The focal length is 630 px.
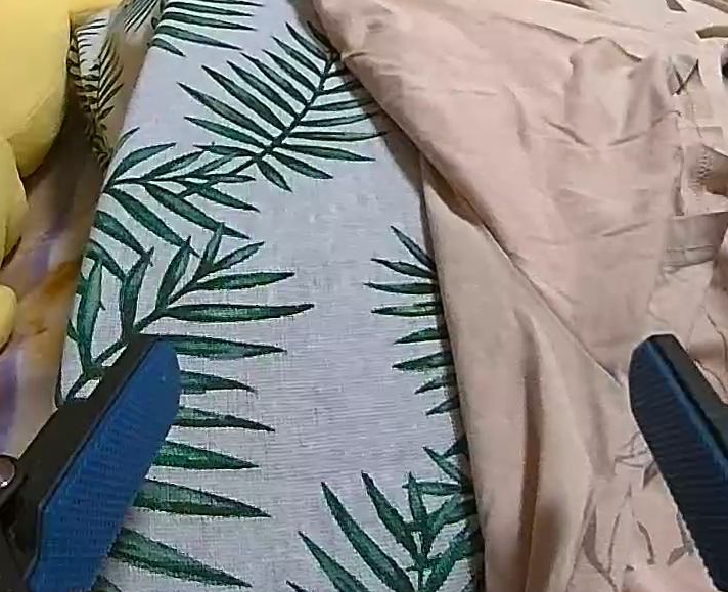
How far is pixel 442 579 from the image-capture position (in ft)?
0.428

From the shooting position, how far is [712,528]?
7.9 centimetres

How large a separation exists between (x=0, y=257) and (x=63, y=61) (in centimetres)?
17.9

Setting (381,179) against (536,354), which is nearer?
(536,354)

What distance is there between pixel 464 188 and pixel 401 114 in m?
0.040

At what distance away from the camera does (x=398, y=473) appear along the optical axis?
145 mm

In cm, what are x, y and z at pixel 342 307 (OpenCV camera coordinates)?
(-0.6, 0.3, 17.1)

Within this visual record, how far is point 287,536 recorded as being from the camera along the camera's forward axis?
13.2cm

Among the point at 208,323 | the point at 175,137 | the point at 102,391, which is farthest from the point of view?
the point at 175,137

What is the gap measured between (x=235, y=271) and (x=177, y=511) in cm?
6.9

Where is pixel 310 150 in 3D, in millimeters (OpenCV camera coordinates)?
(-18, -48, 207)

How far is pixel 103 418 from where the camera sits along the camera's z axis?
98mm

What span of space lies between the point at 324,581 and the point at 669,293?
0.438ft

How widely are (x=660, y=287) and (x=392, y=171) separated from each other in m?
0.095

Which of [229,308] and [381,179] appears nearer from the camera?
[229,308]

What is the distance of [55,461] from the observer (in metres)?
0.087

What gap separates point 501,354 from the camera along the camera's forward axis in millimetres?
164

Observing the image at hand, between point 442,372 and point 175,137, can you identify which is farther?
point 175,137

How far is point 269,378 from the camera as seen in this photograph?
0.155 m

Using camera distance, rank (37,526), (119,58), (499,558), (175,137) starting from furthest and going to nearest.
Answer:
(119,58) → (175,137) → (499,558) → (37,526)

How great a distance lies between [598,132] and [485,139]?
5.3 centimetres

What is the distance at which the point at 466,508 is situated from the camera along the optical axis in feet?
0.464

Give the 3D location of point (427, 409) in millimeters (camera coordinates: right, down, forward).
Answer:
(16, 29, 156)
